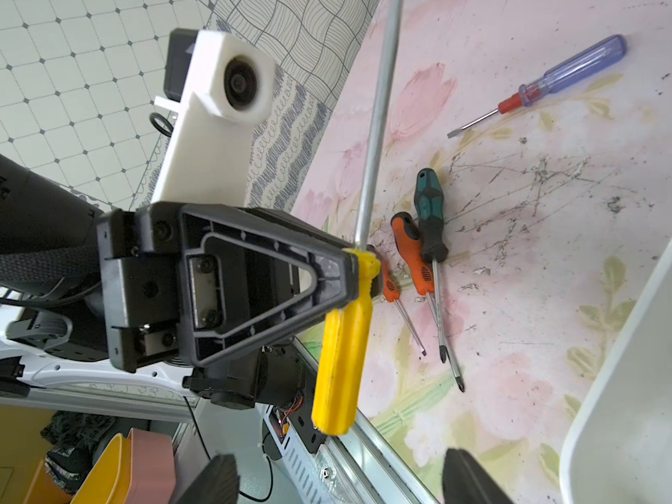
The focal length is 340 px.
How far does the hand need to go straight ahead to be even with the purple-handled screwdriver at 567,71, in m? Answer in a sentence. The purple-handled screwdriver at 567,71 lies ahead of the gripper tips, along the gripper axis, by 0.296 m.
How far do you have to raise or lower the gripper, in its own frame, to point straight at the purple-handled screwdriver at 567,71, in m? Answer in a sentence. The up/down offset of the purple-handled screwdriver at 567,71 from the tool axis, in the gripper frame, is 0.103 m up.
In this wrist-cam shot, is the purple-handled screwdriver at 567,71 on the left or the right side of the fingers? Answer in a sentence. Relative to the gripper, the purple-handled screwdriver at 567,71 is on the right.
